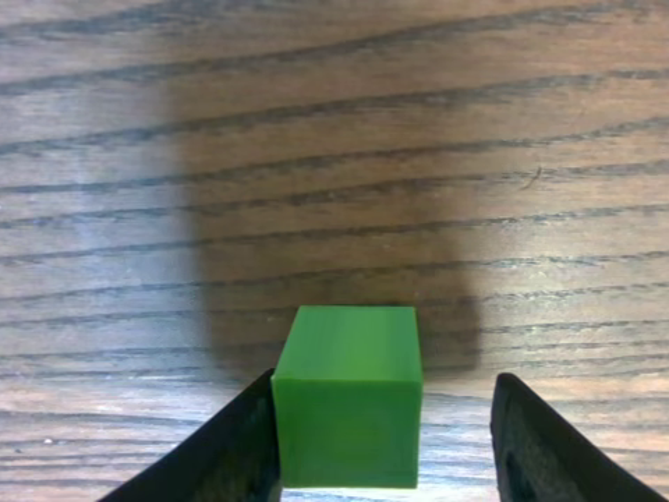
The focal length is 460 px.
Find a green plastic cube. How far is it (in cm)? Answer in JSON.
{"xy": [349, 381], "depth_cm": 7.7}
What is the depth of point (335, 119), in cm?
9.3
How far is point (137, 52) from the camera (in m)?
0.086
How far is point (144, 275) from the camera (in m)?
0.104
